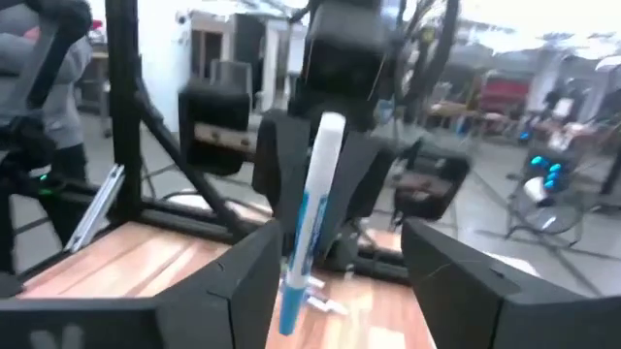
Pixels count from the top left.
The forward offset of the marker at 328,140 from the gripper's fingertips along the gripper's axis is 2 cm.
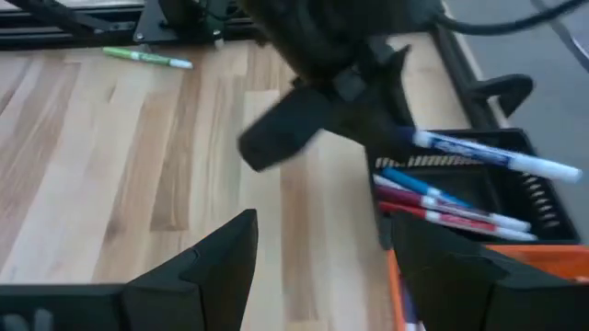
The forward offset of the blue marker at 406,180 from the gripper's fingertips along the gripper's axis is 18 cm.
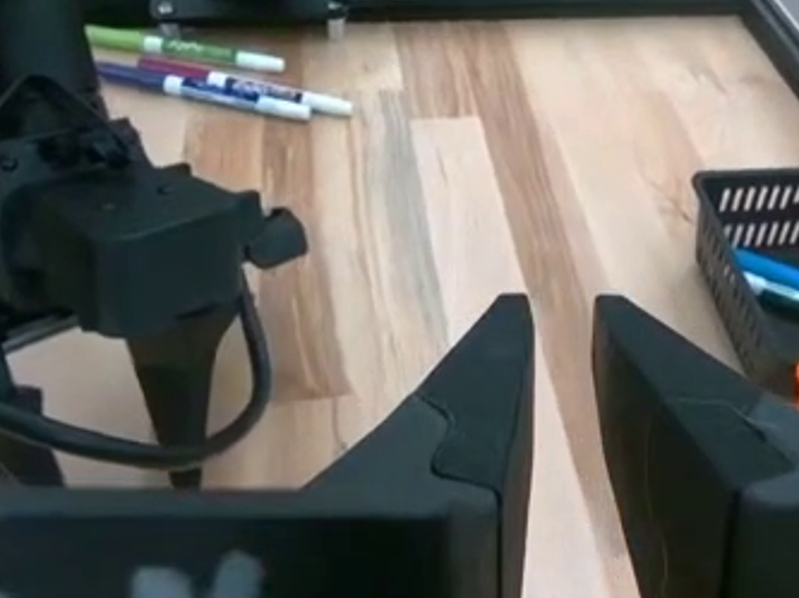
The forward offset of the marker at 790,277 from the gripper's fingertips along the gripper's axis is 26 cm.
